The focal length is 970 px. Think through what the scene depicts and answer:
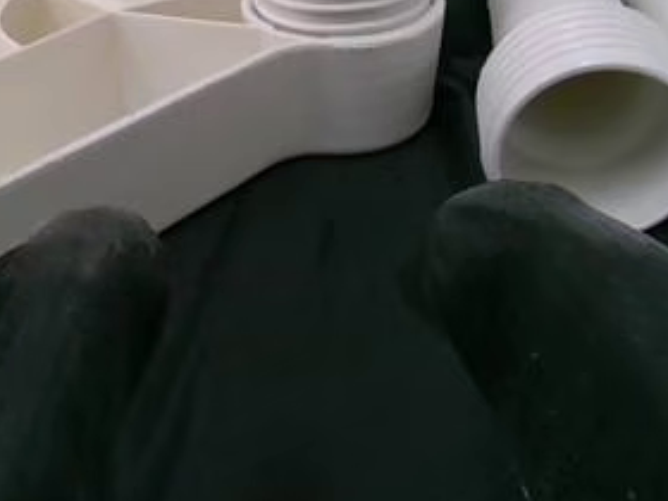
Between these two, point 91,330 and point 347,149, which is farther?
point 347,149

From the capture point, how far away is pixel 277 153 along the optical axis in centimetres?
23.3

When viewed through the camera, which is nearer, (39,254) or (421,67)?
(39,254)

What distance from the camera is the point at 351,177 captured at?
0.235m

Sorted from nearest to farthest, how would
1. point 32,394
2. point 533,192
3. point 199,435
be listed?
point 32,394, point 533,192, point 199,435

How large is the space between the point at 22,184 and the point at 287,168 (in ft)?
0.258

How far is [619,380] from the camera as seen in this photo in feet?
0.228

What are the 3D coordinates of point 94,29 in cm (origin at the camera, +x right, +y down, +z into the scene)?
(-6.2, -5.7, 23.7)

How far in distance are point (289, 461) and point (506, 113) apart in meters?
0.084

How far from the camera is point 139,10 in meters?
0.244

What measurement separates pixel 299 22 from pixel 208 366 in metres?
0.089

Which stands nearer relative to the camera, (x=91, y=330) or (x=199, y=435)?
(x=91, y=330)

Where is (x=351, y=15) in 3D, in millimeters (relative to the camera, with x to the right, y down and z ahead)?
(4, -55, 221)

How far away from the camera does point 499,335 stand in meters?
0.087

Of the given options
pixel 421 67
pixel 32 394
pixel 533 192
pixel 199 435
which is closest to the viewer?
pixel 32 394

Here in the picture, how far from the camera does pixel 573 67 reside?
0.194 m

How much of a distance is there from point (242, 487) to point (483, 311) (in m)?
0.080

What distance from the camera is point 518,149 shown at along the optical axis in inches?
8.68

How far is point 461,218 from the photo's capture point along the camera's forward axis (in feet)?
0.298

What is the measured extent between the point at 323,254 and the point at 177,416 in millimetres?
56

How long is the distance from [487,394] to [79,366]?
0.042 metres

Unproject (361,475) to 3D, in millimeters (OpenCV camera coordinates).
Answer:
(4, 35, 158)

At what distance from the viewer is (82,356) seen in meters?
0.070
